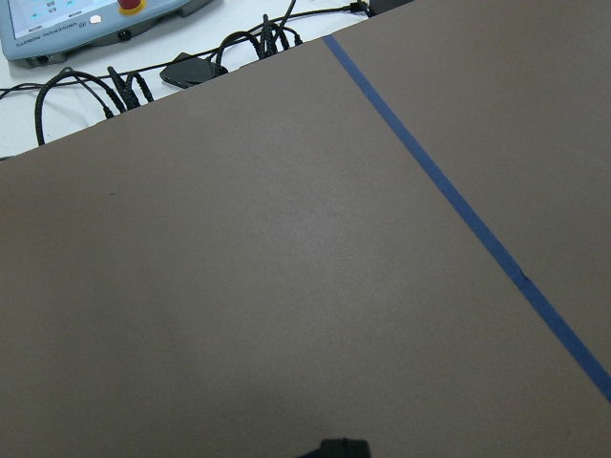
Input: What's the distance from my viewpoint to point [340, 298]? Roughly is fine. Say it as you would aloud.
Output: twenty-seven centimetres
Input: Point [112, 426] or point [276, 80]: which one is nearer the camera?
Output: point [112, 426]
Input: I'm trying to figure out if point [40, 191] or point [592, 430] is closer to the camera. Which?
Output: point [592, 430]
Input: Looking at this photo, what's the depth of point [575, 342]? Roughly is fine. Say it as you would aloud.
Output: twenty-four centimetres
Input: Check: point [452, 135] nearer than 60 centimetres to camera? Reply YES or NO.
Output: YES
